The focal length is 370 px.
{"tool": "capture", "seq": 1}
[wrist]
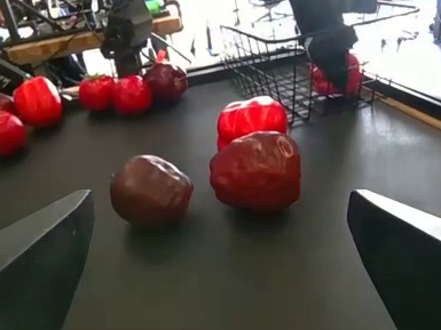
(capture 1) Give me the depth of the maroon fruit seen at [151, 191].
13.4 inches
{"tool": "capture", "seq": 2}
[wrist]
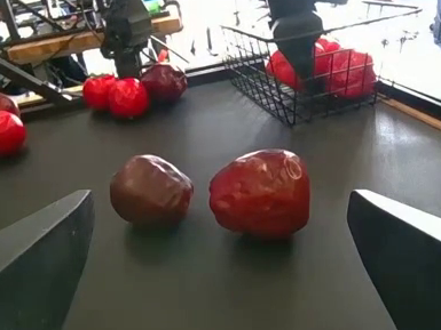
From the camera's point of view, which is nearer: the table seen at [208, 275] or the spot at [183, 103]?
The table seen at [208, 275]
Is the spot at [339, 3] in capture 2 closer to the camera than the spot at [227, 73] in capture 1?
Yes
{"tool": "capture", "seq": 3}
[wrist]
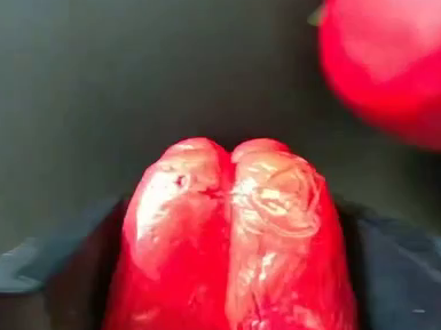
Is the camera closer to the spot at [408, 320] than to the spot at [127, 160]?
Yes
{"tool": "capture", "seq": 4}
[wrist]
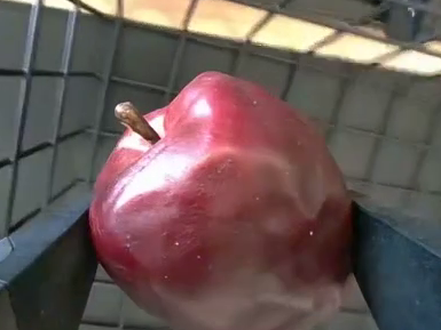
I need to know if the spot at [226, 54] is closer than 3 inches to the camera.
No
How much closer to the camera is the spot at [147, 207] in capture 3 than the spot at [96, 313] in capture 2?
8.1 inches
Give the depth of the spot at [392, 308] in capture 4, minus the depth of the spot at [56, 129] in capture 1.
-21.9 inches
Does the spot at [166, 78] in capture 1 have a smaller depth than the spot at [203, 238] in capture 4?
No
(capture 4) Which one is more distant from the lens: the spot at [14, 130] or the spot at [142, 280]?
The spot at [14, 130]
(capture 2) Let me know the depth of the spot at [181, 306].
11.2 inches
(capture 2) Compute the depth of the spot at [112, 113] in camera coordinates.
24.9 inches
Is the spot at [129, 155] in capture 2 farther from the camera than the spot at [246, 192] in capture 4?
Yes
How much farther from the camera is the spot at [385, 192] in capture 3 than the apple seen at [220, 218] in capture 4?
2.9 inches
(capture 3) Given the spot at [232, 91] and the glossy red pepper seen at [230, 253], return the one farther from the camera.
The spot at [232, 91]
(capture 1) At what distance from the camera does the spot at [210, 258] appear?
12.7 inches
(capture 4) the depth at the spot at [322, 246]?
3.4 inches
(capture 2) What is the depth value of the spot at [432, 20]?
151.3 inches
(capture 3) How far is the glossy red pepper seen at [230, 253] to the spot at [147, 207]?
0.8 inches
